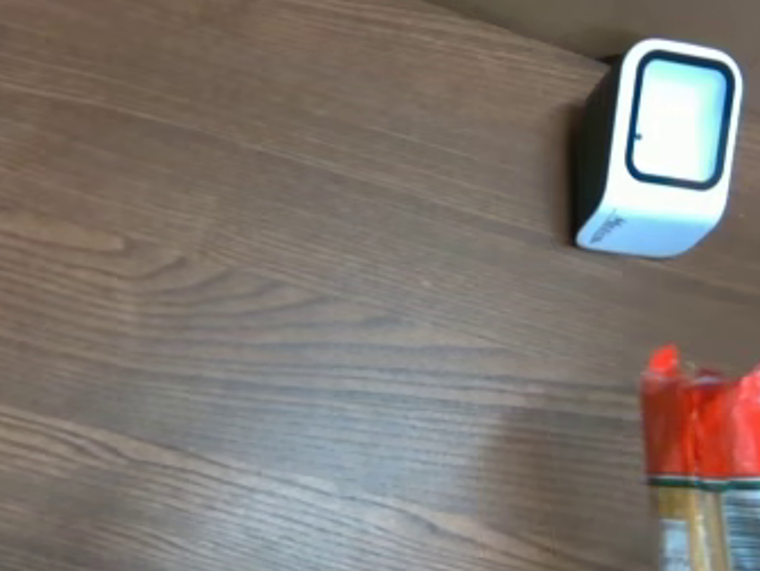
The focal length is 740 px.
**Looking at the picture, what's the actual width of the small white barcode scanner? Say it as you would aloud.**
Eleven centimetres.

